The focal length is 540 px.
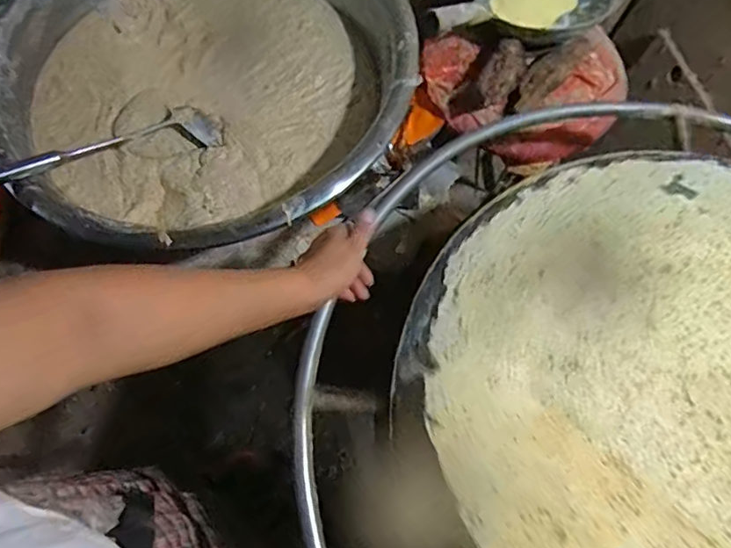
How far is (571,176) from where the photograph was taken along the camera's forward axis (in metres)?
0.64

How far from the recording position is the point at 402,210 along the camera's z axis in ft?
2.67

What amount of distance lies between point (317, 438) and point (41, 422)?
683 mm

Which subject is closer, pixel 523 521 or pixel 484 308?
pixel 523 521

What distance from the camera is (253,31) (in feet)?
2.75

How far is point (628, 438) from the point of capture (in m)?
0.52

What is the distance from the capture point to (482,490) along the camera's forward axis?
435 mm

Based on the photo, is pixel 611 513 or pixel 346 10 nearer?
pixel 611 513

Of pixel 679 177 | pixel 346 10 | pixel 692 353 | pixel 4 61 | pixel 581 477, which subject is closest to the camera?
pixel 581 477

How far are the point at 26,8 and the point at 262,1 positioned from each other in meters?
0.36

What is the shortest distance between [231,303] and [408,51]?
1.633ft

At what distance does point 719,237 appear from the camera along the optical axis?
0.61m

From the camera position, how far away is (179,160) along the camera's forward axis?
0.75 m

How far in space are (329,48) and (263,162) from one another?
0.23m

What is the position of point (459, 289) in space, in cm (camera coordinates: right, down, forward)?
(9.7, 1.5, 57.1)

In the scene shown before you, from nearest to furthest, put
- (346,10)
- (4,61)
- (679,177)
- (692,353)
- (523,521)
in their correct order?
1. (523,521)
2. (692,353)
3. (679,177)
4. (4,61)
5. (346,10)

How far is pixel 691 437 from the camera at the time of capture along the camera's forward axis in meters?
0.53

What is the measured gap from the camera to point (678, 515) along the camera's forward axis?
0.49m

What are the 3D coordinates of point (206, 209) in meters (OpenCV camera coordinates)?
(-0.216, -0.088, 0.716)

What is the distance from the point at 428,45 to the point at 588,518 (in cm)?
72.4

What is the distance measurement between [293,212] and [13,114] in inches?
17.16

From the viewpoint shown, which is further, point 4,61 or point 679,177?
point 4,61

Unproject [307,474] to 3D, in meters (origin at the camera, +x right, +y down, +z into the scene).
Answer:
(-0.057, 0.190, 0.515)
